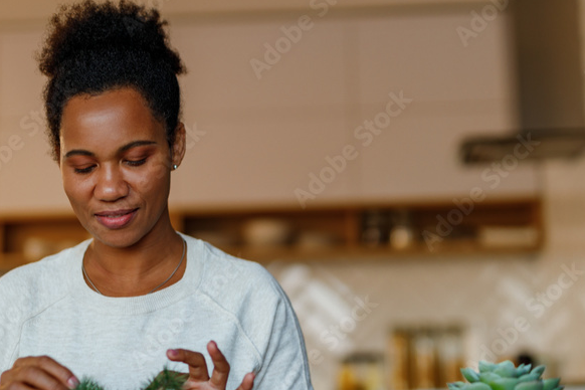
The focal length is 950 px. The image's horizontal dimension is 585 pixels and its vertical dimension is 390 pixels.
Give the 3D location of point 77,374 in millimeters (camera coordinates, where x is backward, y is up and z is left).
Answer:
(-1345, -256, 306)

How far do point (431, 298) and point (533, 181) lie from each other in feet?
2.58

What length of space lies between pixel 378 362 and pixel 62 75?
3.61 metres

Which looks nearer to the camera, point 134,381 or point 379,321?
point 134,381

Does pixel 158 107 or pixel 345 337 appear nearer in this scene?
pixel 158 107

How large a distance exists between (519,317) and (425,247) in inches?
24.2

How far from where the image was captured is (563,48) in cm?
386

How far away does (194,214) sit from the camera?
15.7 feet

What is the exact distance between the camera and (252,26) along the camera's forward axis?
15.9 ft

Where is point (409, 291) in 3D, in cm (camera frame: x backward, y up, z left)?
(-492, -50, -60)

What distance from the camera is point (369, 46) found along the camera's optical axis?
4.83 meters

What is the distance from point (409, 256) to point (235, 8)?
155cm

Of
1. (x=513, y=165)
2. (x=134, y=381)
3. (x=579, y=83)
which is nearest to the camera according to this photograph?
(x=134, y=381)

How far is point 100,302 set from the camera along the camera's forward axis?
1.40 m

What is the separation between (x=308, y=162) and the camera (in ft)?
15.5

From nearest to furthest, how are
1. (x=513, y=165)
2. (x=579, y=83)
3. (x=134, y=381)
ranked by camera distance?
(x=134, y=381), (x=579, y=83), (x=513, y=165)

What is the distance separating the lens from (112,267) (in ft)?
4.73

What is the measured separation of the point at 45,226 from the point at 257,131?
1.24m

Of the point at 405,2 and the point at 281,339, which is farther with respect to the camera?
the point at 405,2

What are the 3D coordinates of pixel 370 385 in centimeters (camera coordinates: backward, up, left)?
(-474, -94, -38)

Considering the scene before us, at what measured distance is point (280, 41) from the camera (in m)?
4.83

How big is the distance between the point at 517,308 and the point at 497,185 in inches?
25.8

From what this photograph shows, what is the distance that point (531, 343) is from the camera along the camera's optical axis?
190 inches
